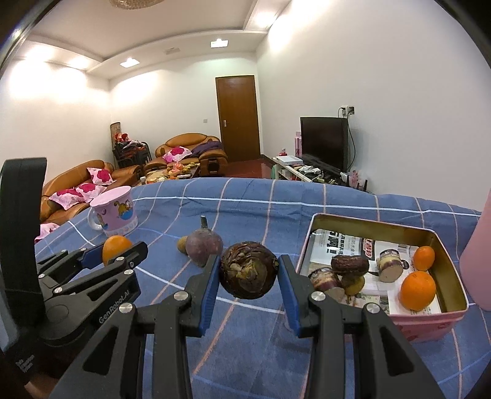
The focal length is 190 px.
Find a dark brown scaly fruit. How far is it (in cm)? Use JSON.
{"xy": [248, 270], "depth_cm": 10.4}
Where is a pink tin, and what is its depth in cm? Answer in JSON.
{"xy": [373, 226], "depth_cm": 22.0}
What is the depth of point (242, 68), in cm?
348.6
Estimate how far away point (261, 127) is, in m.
4.193
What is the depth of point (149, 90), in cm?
324.7
